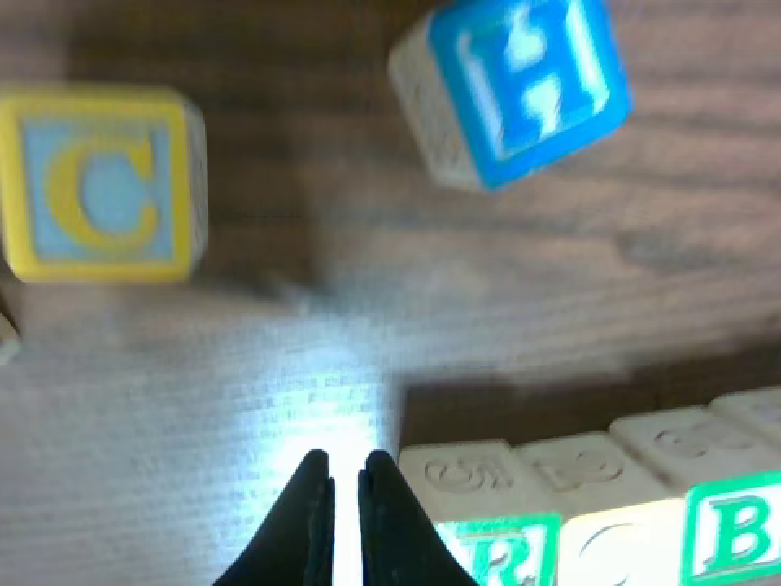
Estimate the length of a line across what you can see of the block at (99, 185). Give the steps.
Physical size ≈ 3.1 cm
Endpoints: (99, 87), (99, 280)
Size in the image = 280 - 87 = 193 px
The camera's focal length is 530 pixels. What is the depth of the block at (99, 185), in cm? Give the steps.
Depth = focal length × physical size / size in the image = 530 × 3.1 / 193 = 8.5 cm
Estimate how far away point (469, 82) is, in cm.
8.9
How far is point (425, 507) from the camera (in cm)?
11.6
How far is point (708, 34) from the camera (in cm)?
12.3
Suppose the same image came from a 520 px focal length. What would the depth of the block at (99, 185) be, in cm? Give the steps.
Depth = focal length × physical size / size in the image = 520 × 3.1 / 193 = 8.4 cm
